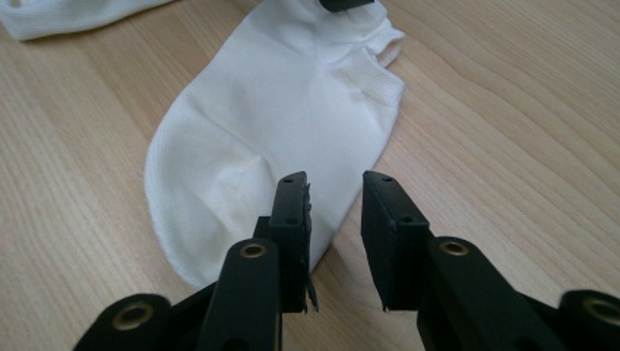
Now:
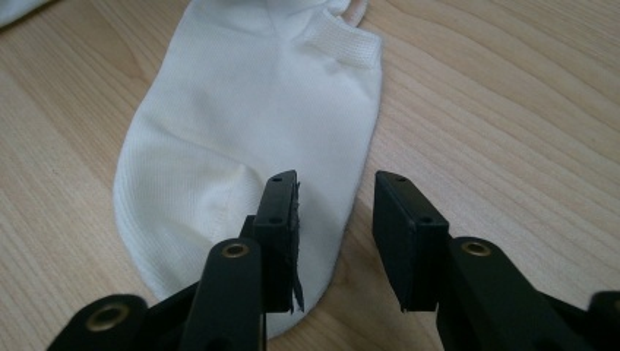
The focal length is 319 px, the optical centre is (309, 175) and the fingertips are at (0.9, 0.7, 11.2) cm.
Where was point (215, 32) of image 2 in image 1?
[265, 42]
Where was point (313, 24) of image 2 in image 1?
[350, 56]
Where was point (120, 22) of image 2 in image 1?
[201, 35]
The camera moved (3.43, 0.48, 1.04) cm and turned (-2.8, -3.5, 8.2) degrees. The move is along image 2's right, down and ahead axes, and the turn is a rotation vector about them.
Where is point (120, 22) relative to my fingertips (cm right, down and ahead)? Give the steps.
Match in image 1: (201, 35)
Lens distortion: small
Corrected for the turn = (201, 35) rotated by (2.8, 3.5, -8.2) degrees = (200, 35)
Shift in x = 200 − 120 = 80 px
Pixels from centre = 200 − 309 = -109 px
Depth = (focal length × move right − pixels from centre × move ahead) ÷ shift = (319 × 3.43 − (-109) × 1.04) ÷ 80 = (1094.17 − (-113.36)) ÷ 80 = 1207.53 ÷ 80 = 15.1 cm
Right of the camera ≈ -9.1 cm
Down from the camera ≈ -7.3 cm
Offset = (right, down, depth) − fingertips = (-9.1, -7.3, 15.1) − (0.9, 0.7, 11.2) = (-10.0, -8.0, 3.9) cm
Would closing now pinch that exact spot? no
